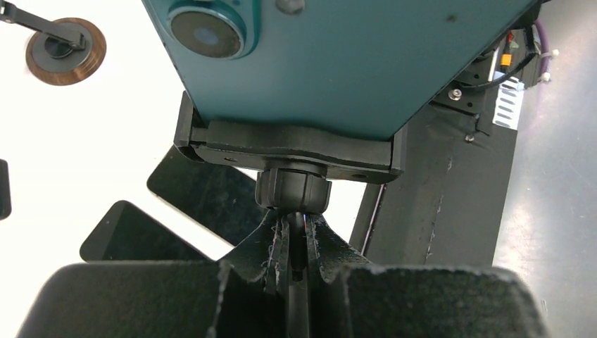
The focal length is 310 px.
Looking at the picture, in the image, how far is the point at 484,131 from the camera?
35.5 centimetres

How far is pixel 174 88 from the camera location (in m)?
0.36

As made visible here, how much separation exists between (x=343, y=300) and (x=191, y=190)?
1.061 ft

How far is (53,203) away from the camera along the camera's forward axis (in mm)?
331

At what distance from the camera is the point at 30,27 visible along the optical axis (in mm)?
332

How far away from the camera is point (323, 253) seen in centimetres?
8.5

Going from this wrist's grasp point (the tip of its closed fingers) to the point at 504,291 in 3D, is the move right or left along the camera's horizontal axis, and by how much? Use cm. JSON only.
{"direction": "right", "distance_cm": 2.3}

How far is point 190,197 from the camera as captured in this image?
0.33 m

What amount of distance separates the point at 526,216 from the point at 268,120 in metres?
0.35

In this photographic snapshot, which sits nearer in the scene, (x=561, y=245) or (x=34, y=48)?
(x=561, y=245)

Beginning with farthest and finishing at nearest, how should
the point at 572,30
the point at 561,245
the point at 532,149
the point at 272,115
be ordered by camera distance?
the point at 572,30 → the point at 532,149 → the point at 561,245 → the point at 272,115

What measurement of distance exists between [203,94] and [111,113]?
339 millimetres

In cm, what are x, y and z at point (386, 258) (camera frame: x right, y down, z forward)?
(8.6, 8.9, 31.5)

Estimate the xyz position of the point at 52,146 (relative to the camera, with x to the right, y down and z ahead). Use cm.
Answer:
(-28.9, -2.9, 34.8)

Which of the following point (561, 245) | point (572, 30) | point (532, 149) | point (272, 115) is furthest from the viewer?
point (572, 30)

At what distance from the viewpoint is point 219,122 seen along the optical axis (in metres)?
0.10

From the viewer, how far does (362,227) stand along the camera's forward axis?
0.32 meters

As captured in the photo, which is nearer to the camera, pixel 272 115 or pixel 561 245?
pixel 272 115

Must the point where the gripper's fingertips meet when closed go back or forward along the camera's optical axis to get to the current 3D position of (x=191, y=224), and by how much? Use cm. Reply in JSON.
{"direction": "forward", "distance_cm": 17.5}

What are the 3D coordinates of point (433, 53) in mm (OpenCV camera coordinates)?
(26, -23, 60)

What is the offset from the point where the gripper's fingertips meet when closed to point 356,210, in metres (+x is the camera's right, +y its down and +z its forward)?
(0.059, 0.023, 0.178)

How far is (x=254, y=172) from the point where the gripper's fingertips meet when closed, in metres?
0.19

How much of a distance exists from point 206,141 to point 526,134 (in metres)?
0.39

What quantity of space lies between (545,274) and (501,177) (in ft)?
0.36

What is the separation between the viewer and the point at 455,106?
35.7 centimetres

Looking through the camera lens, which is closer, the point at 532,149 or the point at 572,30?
the point at 532,149

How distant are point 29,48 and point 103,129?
147 millimetres
